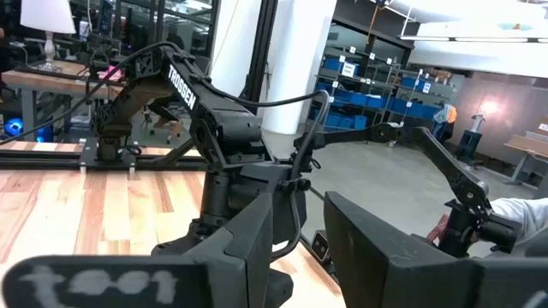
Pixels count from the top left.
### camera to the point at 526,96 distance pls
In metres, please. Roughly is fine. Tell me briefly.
4.6m.

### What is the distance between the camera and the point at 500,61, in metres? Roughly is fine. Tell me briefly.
About 4.8m from the camera.

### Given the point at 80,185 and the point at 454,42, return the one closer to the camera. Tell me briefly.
Should be the point at 80,185.

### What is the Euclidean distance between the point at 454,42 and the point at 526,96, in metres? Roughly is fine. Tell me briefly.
It comes to 1.5m.

